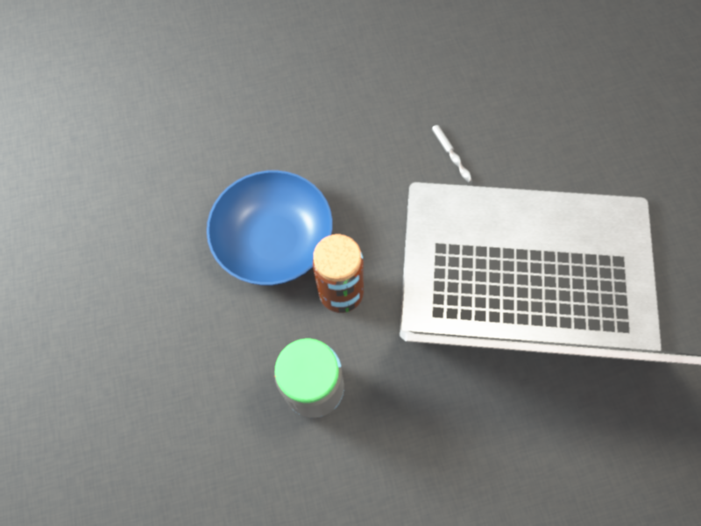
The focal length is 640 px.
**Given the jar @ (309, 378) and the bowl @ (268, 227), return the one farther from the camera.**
I think the bowl.

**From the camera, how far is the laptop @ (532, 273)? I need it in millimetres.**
Looks like 888 mm.

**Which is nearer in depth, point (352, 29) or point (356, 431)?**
It's point (356, 431).

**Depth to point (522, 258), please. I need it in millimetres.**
I'd estimate 896 mm.

